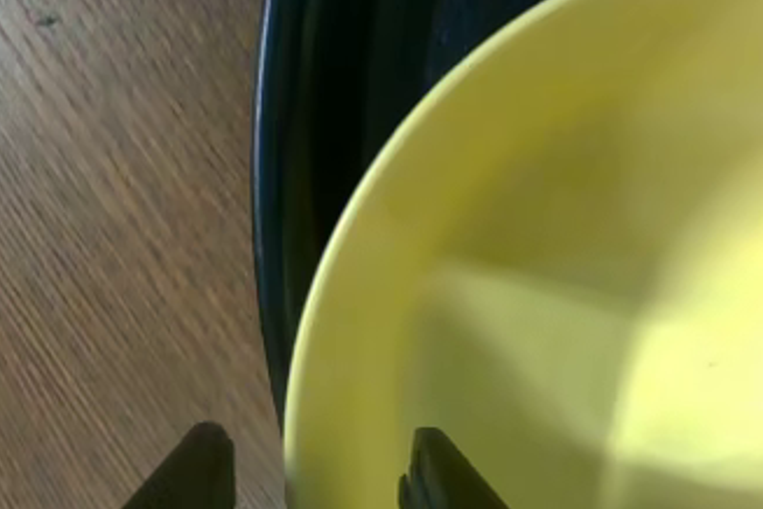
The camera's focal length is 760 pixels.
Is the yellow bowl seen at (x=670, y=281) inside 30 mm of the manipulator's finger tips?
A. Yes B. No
B. No

